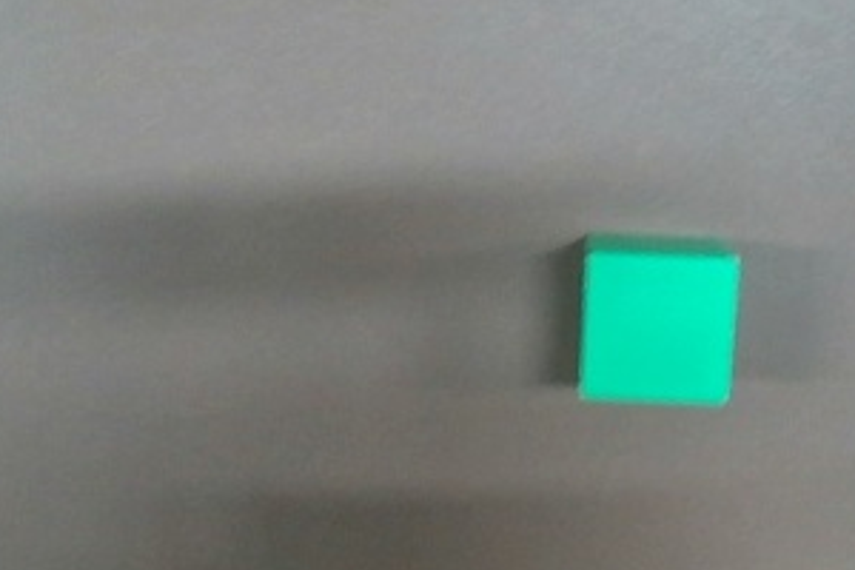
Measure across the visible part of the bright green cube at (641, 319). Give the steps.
Physical size ≈ 3.7 cm
Endpoints: (581, 316), (735, 325)
Size in the image = √((735 − 581)² + (325 − 316)²) = 154 px
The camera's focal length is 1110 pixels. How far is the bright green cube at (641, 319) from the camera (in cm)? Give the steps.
Distance = focal length × physical size ÷ size in the image = 1110 × 3.7 ÷ 154 = 26.7 cm
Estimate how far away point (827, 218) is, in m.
0.284
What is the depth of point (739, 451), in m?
0.300
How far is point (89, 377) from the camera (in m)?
0.302
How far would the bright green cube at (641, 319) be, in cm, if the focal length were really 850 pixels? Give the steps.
Distance = focal length × physical size ÷ size in the image = 850 × 3.7 ÷ 154 = 20.4 cm
